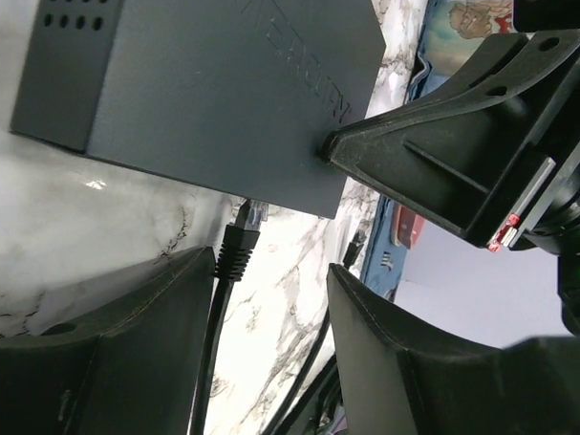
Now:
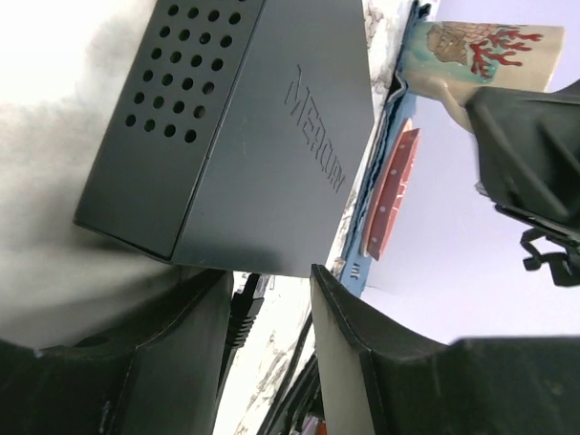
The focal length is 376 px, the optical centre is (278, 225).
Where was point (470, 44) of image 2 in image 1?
[495, 18]
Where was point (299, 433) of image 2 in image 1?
[330, 420]
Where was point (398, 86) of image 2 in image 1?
[421, 67]
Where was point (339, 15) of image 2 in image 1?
out of view
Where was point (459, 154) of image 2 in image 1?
hidden
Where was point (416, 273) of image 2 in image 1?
[454, 266]
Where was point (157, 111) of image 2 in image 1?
moved
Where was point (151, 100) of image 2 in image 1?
moved
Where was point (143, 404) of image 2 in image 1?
on the gripper
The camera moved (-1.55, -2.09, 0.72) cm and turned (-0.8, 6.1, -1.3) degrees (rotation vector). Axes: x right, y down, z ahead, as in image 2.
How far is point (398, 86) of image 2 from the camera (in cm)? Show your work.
In image 1: (421, 67)
Lens distortion: small
Corrected for the turn = (421, 67) rotated by (0.8, -6.1, 1.3) degrees = (381, 69)
Shift in x = 381 − 398 = -17 px
Pixels from centre = 381 − 278 = 103 px
Depth = (focal length × move right − pixels from centre × move ahead) ÷ shift = (376 × (-1.55) − 103 × 0.72) ÷ (-17) = (-582.8 − 74.16) ÷ (-17) = -656.96 ÷ (-17) = 38.6 cm
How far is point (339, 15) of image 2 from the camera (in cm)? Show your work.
In image 1: out of view, so can't triangulate
Estimated depth ≈ 10.4 cm
